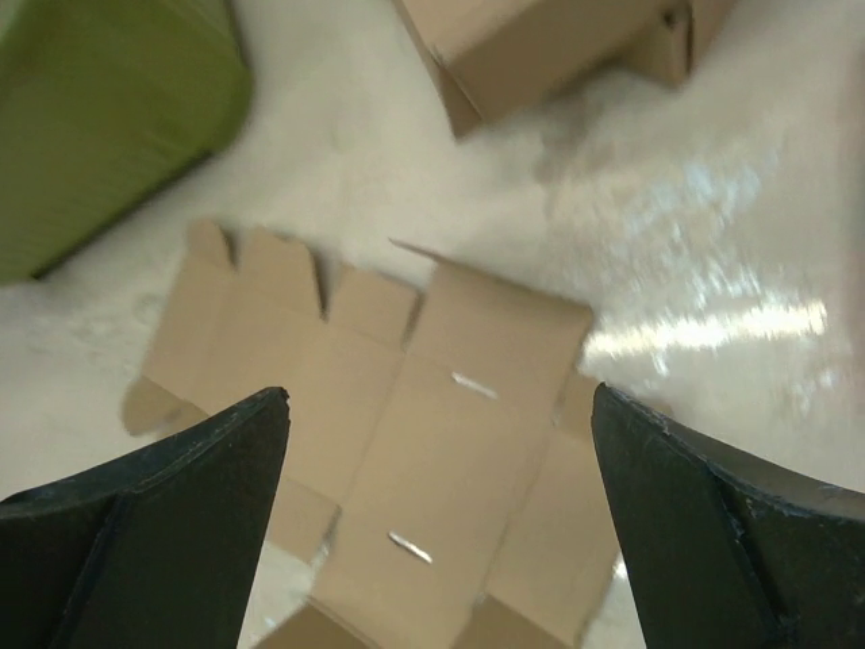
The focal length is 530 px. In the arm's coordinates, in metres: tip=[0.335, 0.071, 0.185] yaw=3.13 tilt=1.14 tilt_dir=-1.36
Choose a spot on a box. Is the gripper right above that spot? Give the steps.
Box: at (442, 467)
Going straight down, the gripper lands at: (565, 423)
Error right in the image ≈ -0.075 m
Error up in the image ≈ -0.024 m
Image right, in the arm's axes = (cos(yaw), sin(yaw)) = (cos(3.13), sin(3.13)) = (-1.000, 0.012)
Image up, in the arm's axes = (-sin(yaw), cos(yaw)) = (-0.012, -1.000)
Move = error right * image right + error up * image up = -0.075 * (-1.000, 0.012) + (-0.024) * (-0.012, -1.000) = (0.075, 0.023) m
Goal = tip + move = (0.335, 0.071) + (0.075, 0.023) = (0.410, 0.094) m
Length of the move = sqrt(0.075^2 + 0.023^2) = 0.078 m
Lined up (within 0.02 m)? 0.078 >= 0.02, so no
